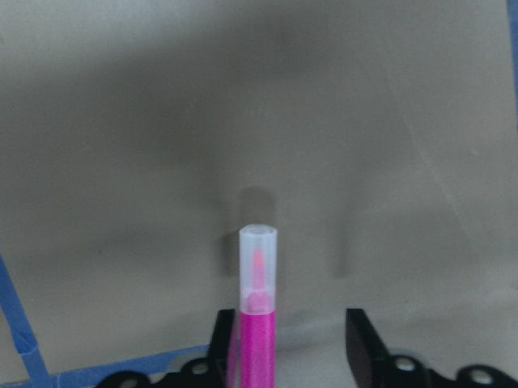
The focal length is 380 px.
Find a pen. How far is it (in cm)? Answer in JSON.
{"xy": [257, 238], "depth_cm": 16.2}
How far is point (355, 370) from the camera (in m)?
0.134
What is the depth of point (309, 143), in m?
0.162
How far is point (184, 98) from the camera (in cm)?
15.6
